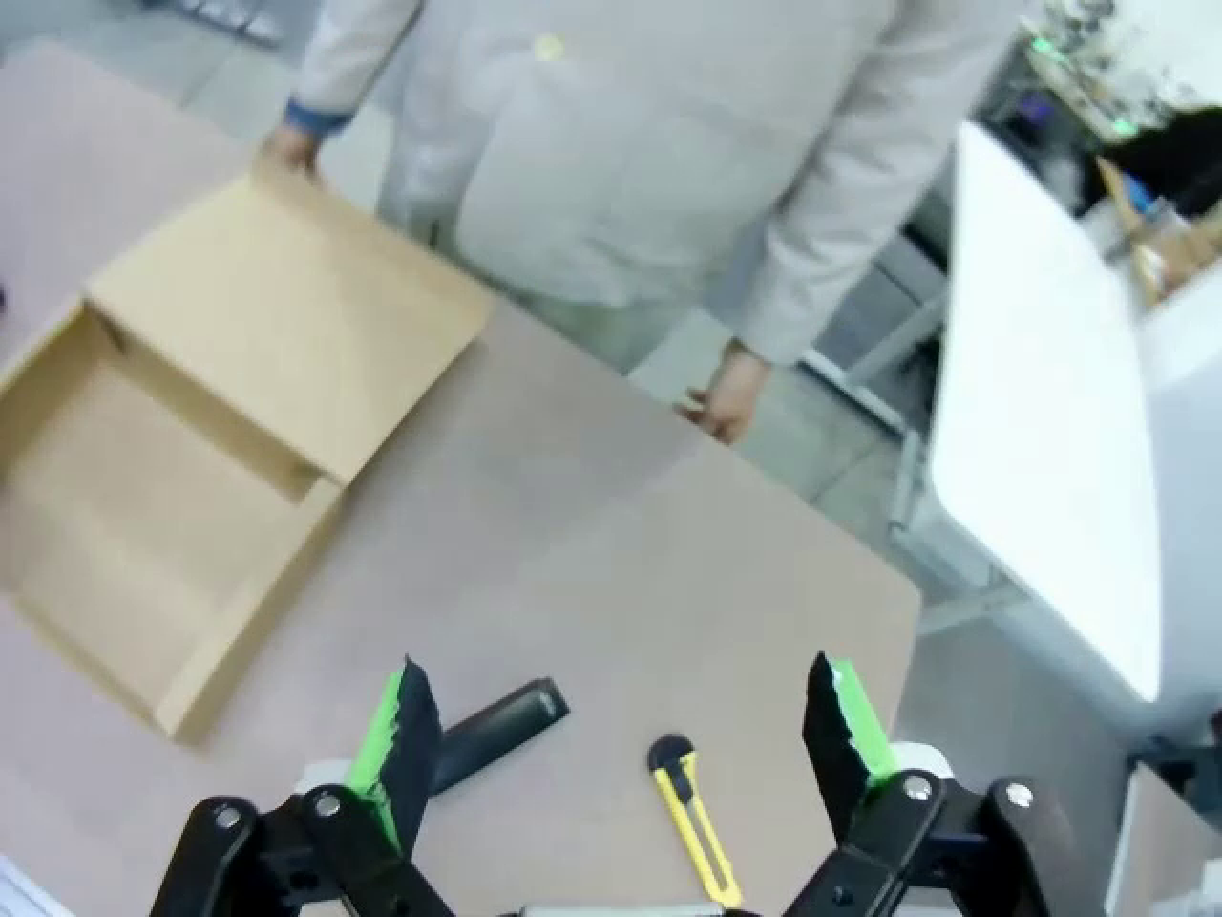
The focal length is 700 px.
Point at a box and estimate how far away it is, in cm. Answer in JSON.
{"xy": [289, 316], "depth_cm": 42.0}
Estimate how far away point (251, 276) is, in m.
0.420
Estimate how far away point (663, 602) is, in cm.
52.8
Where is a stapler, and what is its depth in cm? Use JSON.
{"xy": [493, 728], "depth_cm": 40.2}
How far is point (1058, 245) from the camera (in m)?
1.184
